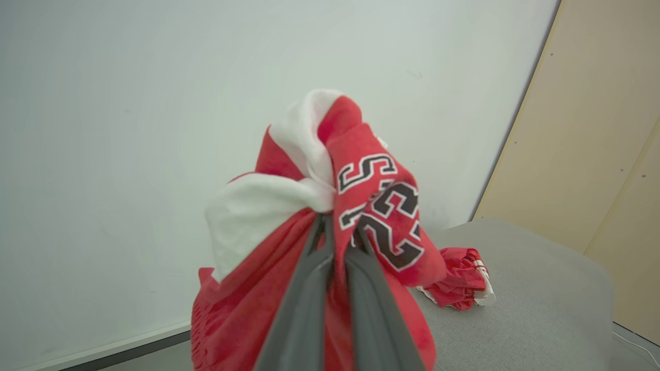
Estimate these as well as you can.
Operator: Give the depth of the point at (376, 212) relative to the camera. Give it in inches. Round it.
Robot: It's about 4in away.
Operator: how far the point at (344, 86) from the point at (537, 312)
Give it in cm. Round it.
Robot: It comes to 71cm.
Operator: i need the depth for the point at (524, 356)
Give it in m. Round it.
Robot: Around 0.43m.
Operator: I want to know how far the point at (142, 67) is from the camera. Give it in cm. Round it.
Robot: The camera is 42cm from the point at (142, 67).
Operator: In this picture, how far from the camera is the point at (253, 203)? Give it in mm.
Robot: Depth: 110mm.
